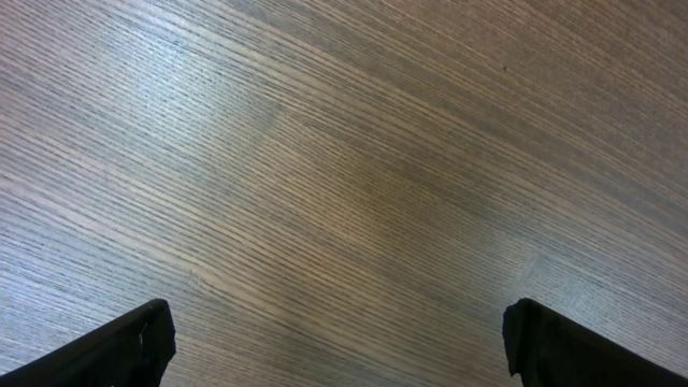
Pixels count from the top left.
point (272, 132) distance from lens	17 centimeters.
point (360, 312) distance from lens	19 centimeters.
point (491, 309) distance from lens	20 centimeters.
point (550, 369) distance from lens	8 centimeters.
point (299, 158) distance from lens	17 centimeters.
